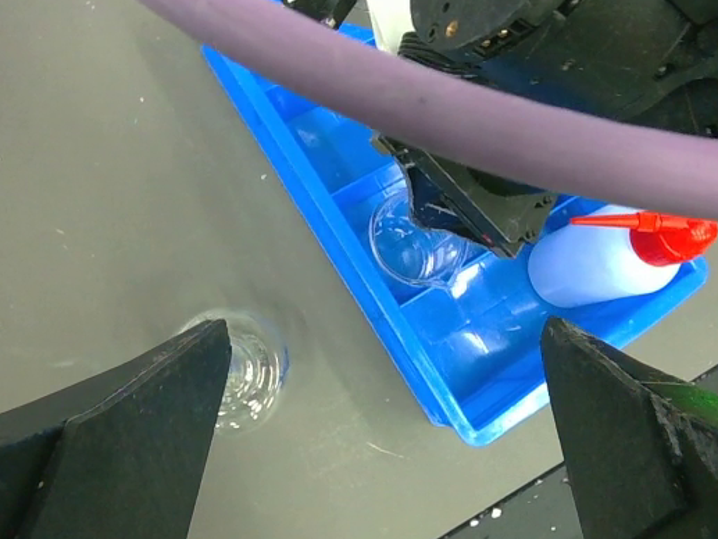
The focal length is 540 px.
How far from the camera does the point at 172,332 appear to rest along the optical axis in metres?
0.376

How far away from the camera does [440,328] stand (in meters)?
0.394

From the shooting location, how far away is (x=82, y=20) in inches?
16.16

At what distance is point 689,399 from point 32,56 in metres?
0.465

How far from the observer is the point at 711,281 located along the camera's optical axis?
43.2 cm

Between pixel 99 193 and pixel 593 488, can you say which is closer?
pixel 593 488

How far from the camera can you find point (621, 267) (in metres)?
0.306

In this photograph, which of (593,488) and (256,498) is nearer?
(593,488)

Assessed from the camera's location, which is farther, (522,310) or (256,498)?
(522,310)

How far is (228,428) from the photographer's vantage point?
37.0 cm

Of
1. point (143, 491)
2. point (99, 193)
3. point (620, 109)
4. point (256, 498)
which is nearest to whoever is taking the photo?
point (143, 491)

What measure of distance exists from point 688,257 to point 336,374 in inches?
9.10

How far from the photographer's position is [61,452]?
0.076 meters

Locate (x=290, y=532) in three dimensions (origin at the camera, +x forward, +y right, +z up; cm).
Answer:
(36.2, -4.5, -17.5)

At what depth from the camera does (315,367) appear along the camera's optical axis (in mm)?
384

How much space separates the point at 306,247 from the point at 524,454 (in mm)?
218

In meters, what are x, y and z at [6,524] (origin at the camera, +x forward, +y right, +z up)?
(0.066, -0.042, -0.030)

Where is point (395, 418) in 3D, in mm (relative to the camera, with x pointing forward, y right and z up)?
(383, 26, -105)

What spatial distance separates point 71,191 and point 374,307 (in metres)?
0.229

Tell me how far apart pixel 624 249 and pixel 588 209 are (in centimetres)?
10.5

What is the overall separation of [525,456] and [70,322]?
1.085 feet

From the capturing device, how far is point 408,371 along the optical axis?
1.213ft

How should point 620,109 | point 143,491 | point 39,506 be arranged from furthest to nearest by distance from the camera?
1. point 620,109
2. point 143,491
3. point 39,506
